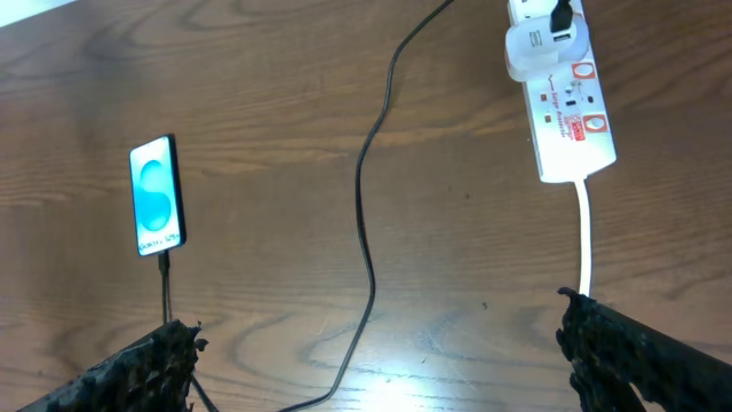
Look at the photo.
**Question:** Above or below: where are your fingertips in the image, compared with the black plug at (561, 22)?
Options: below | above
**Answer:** below

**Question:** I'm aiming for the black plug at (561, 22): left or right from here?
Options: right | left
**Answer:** right

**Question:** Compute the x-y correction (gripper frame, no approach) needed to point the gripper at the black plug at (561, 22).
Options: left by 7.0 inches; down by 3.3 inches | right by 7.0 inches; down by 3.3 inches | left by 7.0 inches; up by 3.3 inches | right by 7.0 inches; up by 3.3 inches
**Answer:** right by 7.0 inches; up by 3.3 inches

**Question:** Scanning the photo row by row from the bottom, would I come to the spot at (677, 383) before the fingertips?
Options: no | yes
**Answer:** yes

